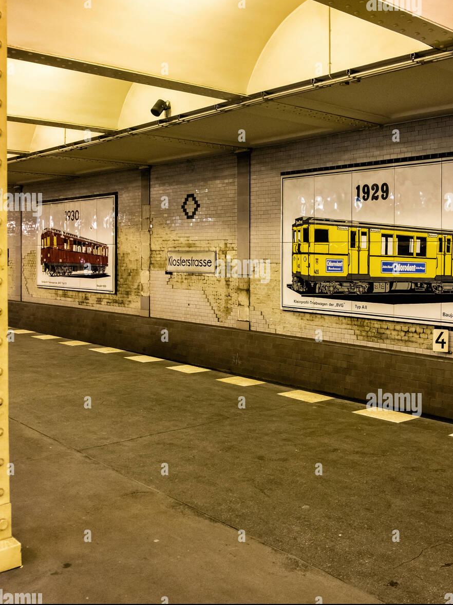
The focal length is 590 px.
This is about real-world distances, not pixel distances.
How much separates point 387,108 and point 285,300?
142 inches

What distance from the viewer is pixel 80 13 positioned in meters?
5.87

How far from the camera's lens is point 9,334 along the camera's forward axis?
1540 centimetres

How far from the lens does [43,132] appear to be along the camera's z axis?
11.8m

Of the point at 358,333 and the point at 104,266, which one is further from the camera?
the point at 104,266

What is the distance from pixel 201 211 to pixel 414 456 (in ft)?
22.7

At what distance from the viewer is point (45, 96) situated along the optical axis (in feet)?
29.5

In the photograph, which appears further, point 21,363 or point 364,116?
point 21,363

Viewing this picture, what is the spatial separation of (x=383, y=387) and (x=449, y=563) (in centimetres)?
456

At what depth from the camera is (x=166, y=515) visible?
463cm

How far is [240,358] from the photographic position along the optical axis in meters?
10.6

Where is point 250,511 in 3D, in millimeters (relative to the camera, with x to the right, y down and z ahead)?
(191, 1664, 4734)

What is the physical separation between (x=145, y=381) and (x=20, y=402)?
220 cm

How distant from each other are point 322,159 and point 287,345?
9.98ft

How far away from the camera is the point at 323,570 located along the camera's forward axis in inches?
148

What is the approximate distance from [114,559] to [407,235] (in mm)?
5952

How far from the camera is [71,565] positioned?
12.5 ft

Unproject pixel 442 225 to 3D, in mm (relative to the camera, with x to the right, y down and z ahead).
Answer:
(2862, -1022, 7771)

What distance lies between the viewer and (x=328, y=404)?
8487mm

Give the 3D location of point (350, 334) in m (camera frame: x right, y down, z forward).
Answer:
(1.89, 0.49, 9.02)
